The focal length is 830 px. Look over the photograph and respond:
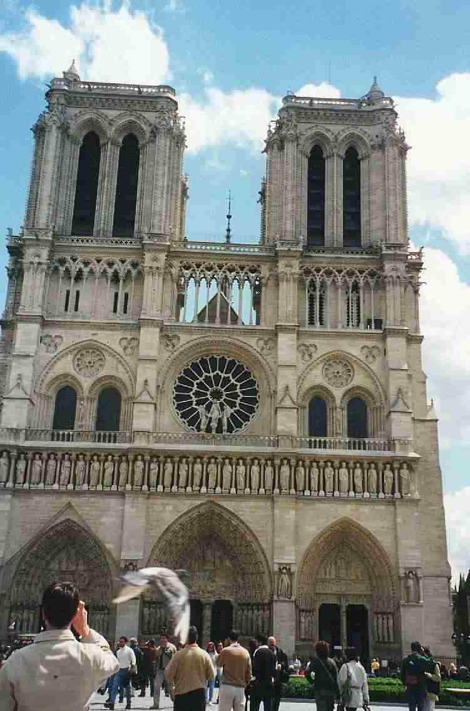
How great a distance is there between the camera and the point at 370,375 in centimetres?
3259

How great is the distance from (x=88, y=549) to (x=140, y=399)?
575 cm

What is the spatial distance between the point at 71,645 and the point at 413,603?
2650 cm

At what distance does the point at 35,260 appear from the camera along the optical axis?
33250mm

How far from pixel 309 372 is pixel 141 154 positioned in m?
12.3

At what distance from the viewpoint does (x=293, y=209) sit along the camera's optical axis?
34.8 metres

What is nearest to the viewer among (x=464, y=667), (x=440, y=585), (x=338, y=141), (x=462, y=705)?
(x=462, y=705)

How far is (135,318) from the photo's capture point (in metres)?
33.1

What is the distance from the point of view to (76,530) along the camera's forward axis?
2969 centimetres

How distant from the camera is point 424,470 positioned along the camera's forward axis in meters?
31.7

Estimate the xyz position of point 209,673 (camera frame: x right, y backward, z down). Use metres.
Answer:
(-0.25, -8.23, 3.16)

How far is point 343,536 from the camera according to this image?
3019cm

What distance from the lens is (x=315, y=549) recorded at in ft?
97.2

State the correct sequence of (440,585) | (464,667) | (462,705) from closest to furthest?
(462,705) < (464,667) < (440,585)

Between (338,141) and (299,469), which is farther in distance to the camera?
(338,141)

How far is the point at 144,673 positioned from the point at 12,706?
57.4ft

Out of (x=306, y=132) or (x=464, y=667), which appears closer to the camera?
(x=464, y=667)

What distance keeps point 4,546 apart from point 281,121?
69.2 feet

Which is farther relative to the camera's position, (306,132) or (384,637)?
(306,132)

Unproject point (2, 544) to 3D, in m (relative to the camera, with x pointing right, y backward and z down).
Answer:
(-8.15, -29.00, 6.63)

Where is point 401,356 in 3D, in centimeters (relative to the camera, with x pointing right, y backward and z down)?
(652, -3244, 2)

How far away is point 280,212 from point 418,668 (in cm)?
2582

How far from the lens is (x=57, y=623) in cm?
399
